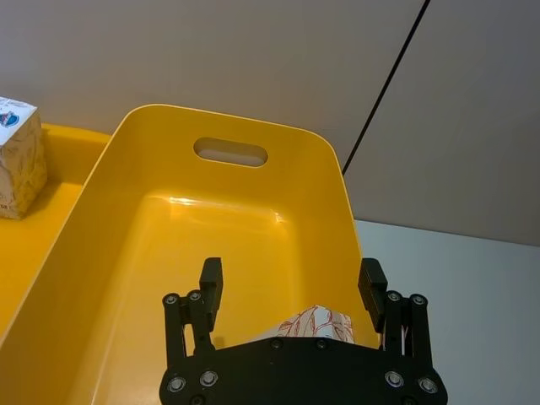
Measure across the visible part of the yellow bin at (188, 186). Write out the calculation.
Actual size ≈ 22.1 cm
Edge pixels: (37, 277), (351, 216)
Size in pixels = √((351 − 37)² + (277 − 216)²) = 320 px
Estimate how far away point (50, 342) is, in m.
0.201
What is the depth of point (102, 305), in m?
0.281
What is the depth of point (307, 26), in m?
0.273
